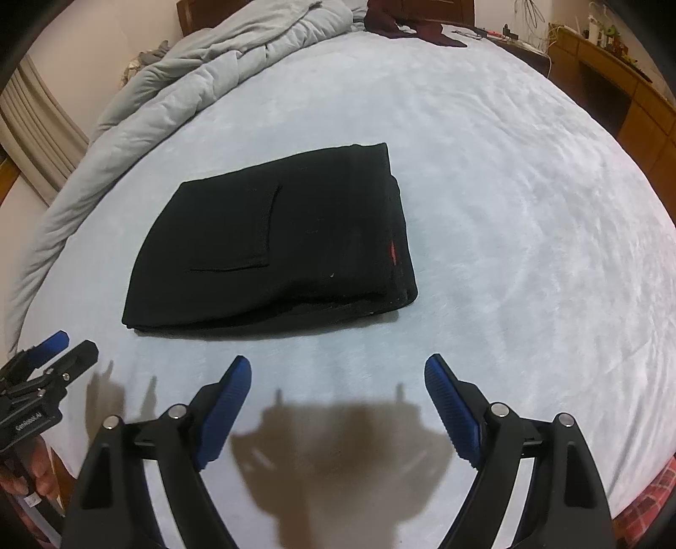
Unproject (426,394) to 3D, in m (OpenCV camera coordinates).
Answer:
(0.066, 0.080, 0.175)

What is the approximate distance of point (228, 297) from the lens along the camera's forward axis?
0.198 meters

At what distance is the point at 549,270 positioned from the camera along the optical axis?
0.650ft

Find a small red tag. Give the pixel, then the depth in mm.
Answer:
(392, 253), 167 mm

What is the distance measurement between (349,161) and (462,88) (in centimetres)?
43.4

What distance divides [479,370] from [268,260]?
0.190 meters

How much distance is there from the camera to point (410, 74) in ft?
1.442

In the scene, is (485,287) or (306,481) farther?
(485,287)

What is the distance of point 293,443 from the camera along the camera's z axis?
17.3 cm

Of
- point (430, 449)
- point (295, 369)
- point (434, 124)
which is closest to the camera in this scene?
point (430, 449)

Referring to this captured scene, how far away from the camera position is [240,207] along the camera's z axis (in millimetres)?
238

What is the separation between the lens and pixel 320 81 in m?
0.483

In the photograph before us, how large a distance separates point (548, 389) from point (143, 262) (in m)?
0.435

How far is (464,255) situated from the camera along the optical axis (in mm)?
223

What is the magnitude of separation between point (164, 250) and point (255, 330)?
146mm

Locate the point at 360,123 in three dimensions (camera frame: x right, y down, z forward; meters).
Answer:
(0.034, -0.264, 0.357)

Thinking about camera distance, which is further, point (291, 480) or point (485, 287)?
point (485, 287)

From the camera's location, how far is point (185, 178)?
381 mm
